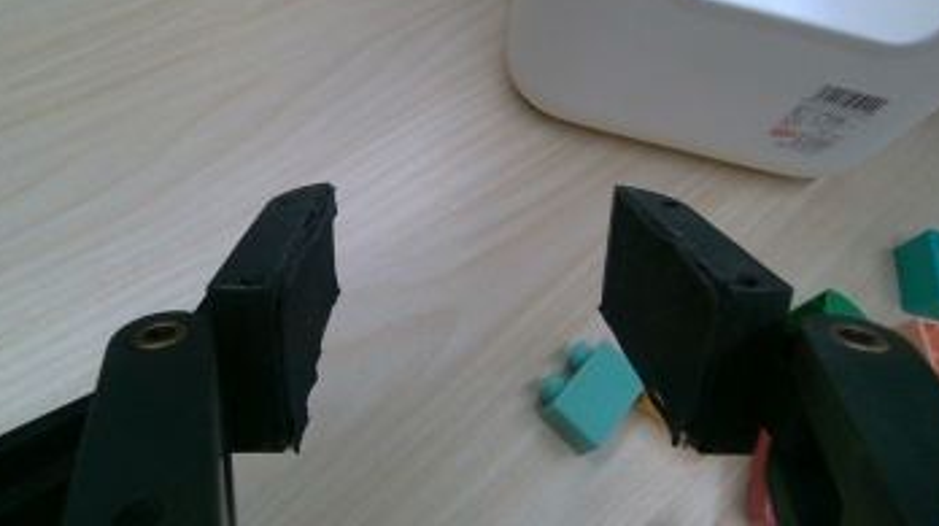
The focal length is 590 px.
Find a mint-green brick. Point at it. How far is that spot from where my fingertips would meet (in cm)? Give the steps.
Where the fingertips would meet: at (473, 241), depth ~ 11.4 cm
Mint-green brick: at (589, 397), depth ~ 18.9 cm
Forward = object depth - fingertip depth = 18.9 - 11.4 = 7.5 cm
Right of the fingertips ~ 4.4 cm
Down from the fingertips ~ 5.6 cm
Distance = sqrt(forward**2 + right**2 + down**2) = sqrt(7.5**2 + 4.4**2 + 5.6**2) = 10.3 cm
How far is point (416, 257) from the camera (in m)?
0.23
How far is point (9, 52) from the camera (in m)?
0.26
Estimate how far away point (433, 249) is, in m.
0.23
